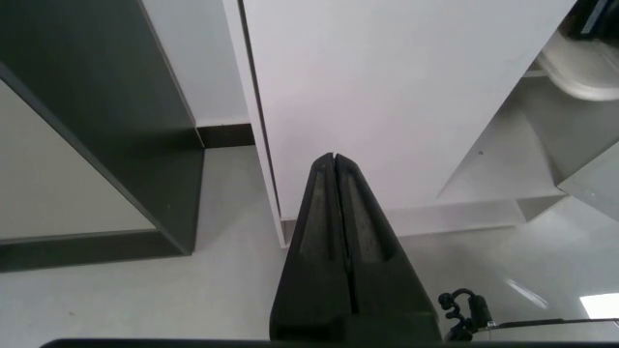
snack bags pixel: Not found
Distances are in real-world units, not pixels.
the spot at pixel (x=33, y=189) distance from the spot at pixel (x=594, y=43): 635 mm
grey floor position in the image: (x=193, y=280)
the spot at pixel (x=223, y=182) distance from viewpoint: 654 mm
